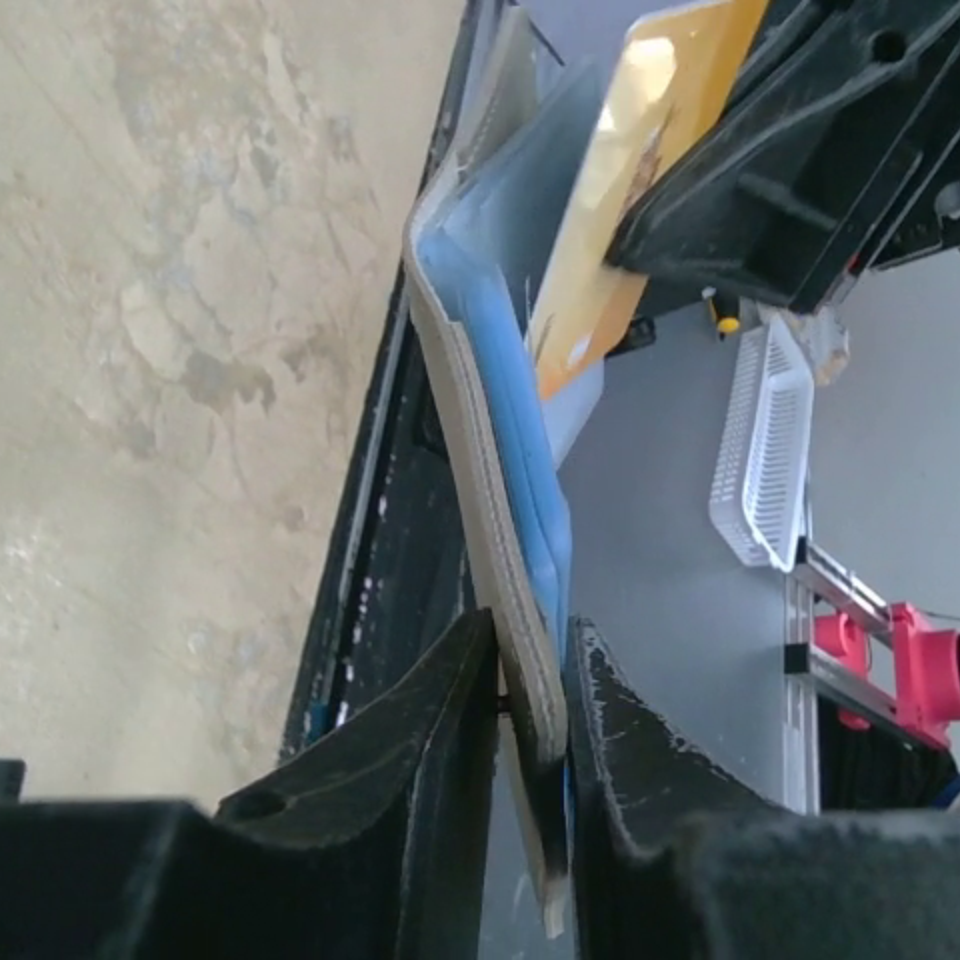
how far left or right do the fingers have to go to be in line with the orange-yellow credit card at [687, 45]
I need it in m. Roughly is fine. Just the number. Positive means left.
-0.03

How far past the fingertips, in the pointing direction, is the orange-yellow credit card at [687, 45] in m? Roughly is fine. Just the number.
0.07

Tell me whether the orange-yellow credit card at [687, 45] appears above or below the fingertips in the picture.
above

